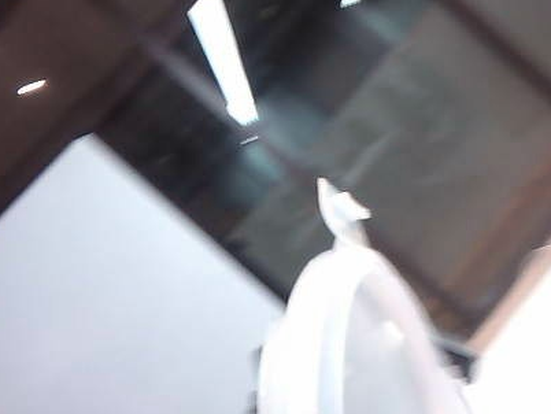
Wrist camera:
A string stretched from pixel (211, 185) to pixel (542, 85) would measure 1.2 m.
